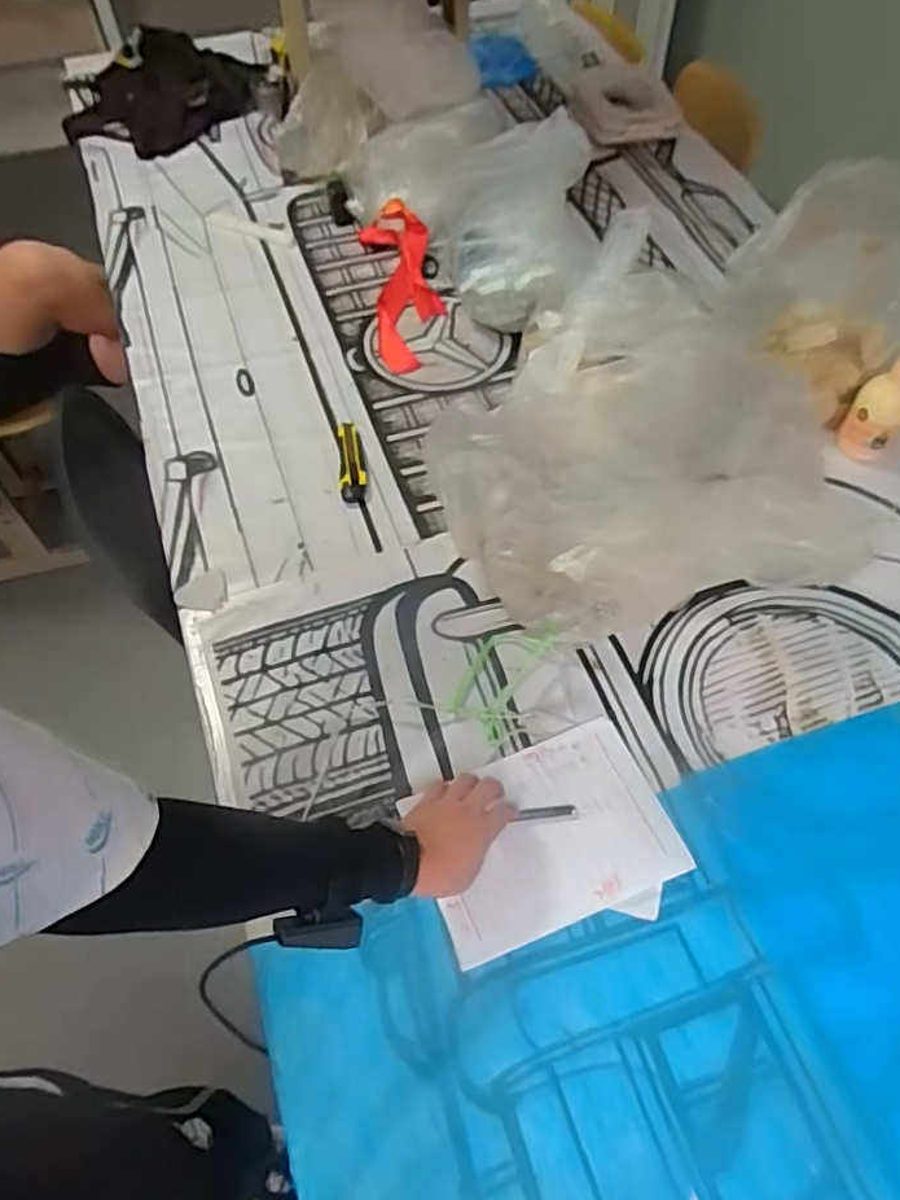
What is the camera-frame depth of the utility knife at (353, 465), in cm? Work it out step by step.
Edge pixels: (349, 421), (355, 506)
Physical span across the view ≈ 11.7 cm
Span in pixels = √((355 - 349)² + (506 - 421)²) = 85 px
Focal length ≈ 730 px
Depth = focal length · physical span / span in pixels = 730 · 11.7 / 85 = 100.5 cm
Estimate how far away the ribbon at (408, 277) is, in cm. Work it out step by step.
Edge pixels: (391, 200), (416, 371)
Physical span across the view ≈ 27.7 cm
Span in pixels = √((416 - 391)² + (371 - 200)²) = 173 px
Depth = focal length · physical span / span in pixels = 730 · 27.7 / 173 = 116.9 cm
